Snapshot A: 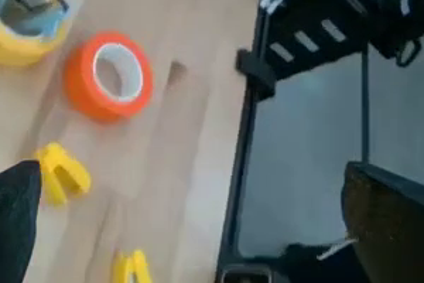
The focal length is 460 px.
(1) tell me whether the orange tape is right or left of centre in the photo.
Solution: left
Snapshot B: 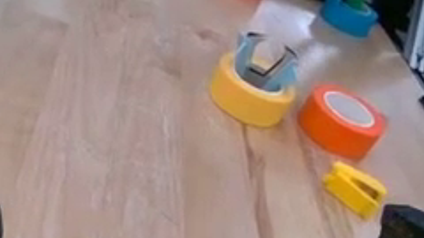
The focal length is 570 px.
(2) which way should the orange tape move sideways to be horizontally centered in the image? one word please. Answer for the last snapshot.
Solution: left
